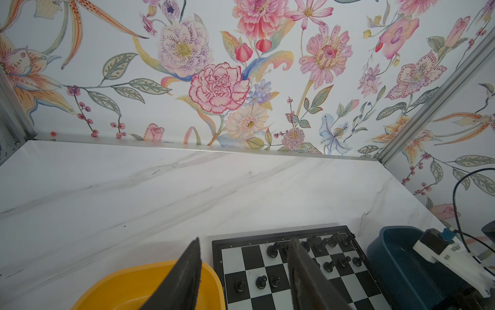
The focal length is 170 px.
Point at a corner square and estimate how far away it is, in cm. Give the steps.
Location: (251, 252)
Edge pixels: (243, 258), (261, 255)
Size in pixels = sqrt((261 - 243)^2 + (258 - 255)^2) = 18 px
True size ≈ 3.4 cm
Distance from the camera = focal length * true size / size in pixels = 170 * 3.4 / 18 = 32.1 cm
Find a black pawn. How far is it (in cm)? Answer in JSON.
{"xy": [262, 279], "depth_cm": 26.9}
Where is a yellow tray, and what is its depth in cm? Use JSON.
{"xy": [122, 291], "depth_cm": 22.3}
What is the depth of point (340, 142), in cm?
69.7
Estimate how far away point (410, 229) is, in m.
0.394
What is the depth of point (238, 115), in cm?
52.4
